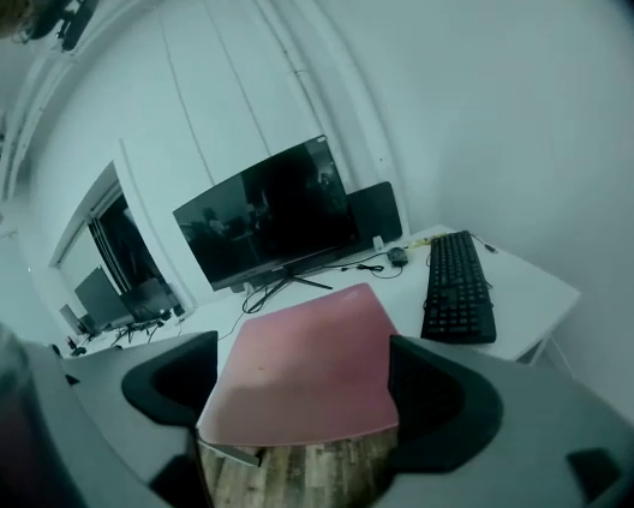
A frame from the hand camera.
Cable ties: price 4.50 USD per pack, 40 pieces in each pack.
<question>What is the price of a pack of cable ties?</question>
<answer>A pack of cable ties costs 4.50 USD.</answer>
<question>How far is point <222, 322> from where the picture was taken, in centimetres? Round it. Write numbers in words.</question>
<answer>sixty-five centimetres</answer>
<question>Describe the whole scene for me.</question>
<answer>A white desk stands against a white wall, with a monitor, a black keyboard, a mouse and some loose cables on it, and a pink mat-like sheet lies in front between the dark gripper jaws. More monitors and cables sit further along to the left, near a window-like opening in the wall. A patch of wood-patterned floor shows at the bottom.</answer>
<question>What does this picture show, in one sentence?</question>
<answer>It shows a wide-angle view from a gripper of a pink mat at the edge of a white desk that holds a monitor, a keyboard and a mouse.</answer>
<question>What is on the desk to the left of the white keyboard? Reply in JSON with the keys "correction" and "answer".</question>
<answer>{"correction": "The keyboard is black, not white.", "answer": "A pink mat and a monitor are to its left."}</answer>
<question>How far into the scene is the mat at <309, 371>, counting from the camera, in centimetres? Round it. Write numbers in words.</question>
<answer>thirty-five centimetres</answer>
